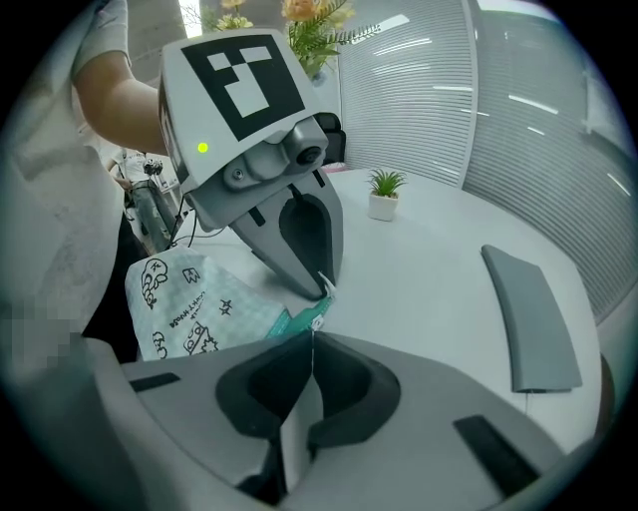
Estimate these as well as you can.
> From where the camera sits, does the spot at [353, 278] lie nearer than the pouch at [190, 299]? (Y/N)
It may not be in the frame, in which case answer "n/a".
N
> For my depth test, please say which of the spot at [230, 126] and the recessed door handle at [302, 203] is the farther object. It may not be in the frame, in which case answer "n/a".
n/a
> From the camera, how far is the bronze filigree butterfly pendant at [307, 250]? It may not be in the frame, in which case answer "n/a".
n/a
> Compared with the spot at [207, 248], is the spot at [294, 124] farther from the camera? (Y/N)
N
